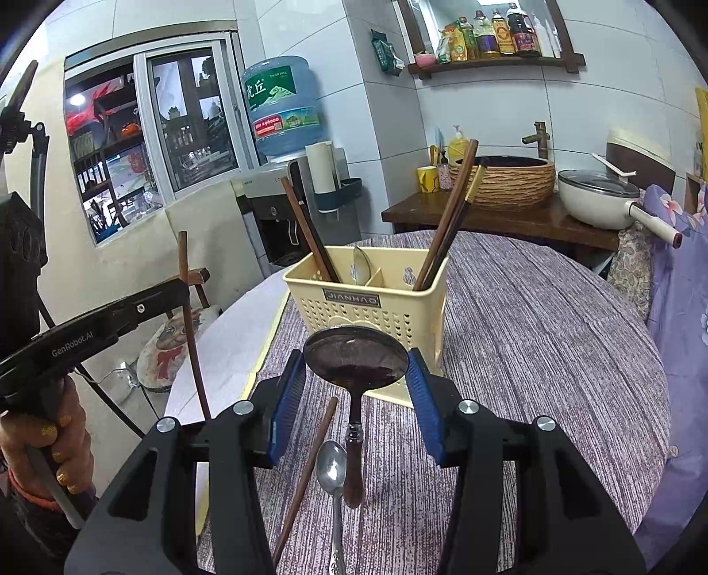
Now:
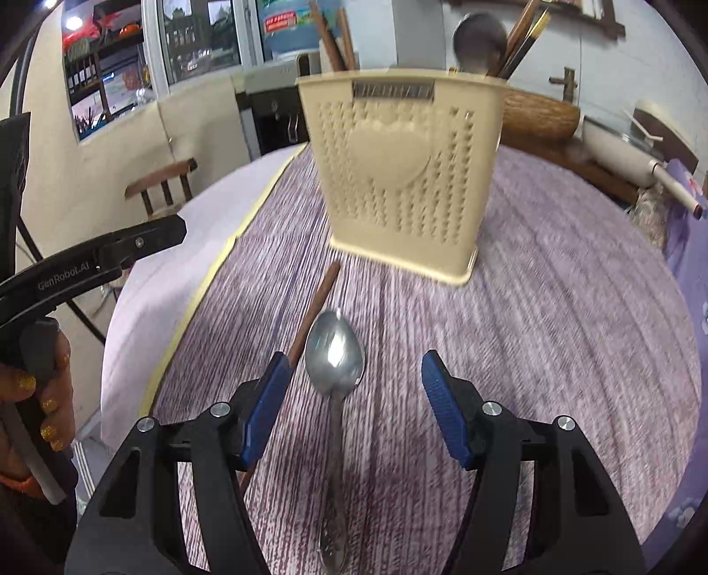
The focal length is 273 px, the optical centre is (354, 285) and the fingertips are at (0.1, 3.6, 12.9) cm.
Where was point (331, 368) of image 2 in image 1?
[333, 480]
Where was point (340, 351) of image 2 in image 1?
[337, 468]
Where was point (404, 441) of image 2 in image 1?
[380, 519]
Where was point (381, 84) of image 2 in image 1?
[343, 293]
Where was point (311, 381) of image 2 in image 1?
[321, 486]
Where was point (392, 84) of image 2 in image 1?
[350, 294]
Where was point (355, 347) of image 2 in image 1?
[346, 465]
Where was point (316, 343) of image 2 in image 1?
[322, 466]
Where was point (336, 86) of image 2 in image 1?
[312, 289]
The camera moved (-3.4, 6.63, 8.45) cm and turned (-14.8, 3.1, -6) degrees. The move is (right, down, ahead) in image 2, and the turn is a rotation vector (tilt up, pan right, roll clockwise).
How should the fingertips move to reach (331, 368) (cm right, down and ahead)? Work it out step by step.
Same point in image 1: (333, 480)
Lens distortion: too large to triangulate
Depth by eye ~ 14.9 cm
Right of the camera = (x - centre x) * depth / focal length = (331 - 354) * 14.9 / 273 = -1.3 cm
Down from the camera = (y - centre y) * depth / focal length = (368 - 285) * 14.9 / 273 = 4.5 cm
From the fingertips = (right, down, depth) - fingertips = (-1.3, 4.5, 14.9) - (0.1, 3.6, 12.9) = (-1.4, 0.9, 2.0) cm
Between the fingers? no
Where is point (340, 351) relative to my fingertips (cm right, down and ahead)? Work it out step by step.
Same point in image 1: (337, 468)
Lens distortion: too large to triangulate
Depth by eye ~ 15.2 cm
Right of the camera = (x - centre x) * depth / focal length = (340 - 354) * 15.2 / 273 = -0.8 cm
Down from the camera = (y - centre y) * depth / focal length = (351 - 285) * 15.2 / 273 = 3.7 cm
From the fingertips = (right, down, depth) - fingertips = (-0.8, 3.7, 15.2) - (0.1, 3.6, 12.9) = (-0.9, 0.1, 2.3) cm
Between the fingers? no
